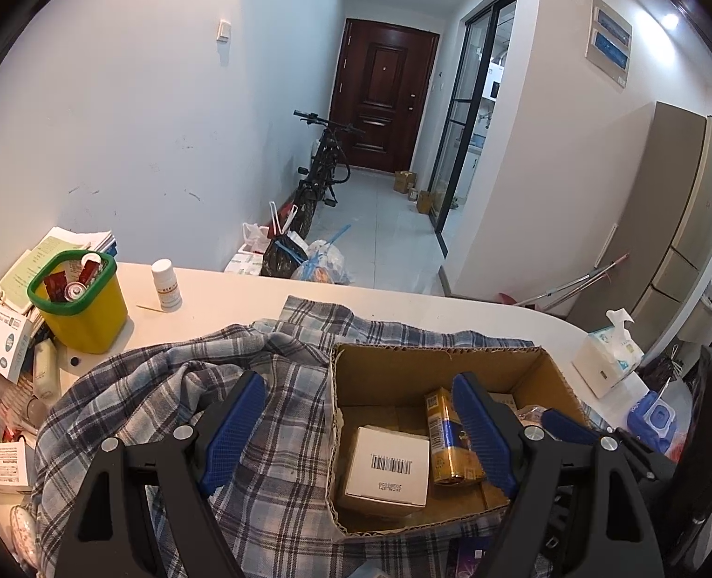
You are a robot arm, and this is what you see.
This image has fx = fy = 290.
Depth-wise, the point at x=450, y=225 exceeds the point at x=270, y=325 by 212.9 centimeters.
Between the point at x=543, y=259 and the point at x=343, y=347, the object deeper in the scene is the point at x=543, y=259.
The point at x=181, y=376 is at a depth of 20.5 centimeters.
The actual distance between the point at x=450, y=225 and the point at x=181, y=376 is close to 255.4 centimeters.
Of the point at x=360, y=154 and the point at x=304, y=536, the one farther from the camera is the point at x=360, y=154.
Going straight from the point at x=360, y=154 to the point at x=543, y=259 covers 295.0 centimeters.
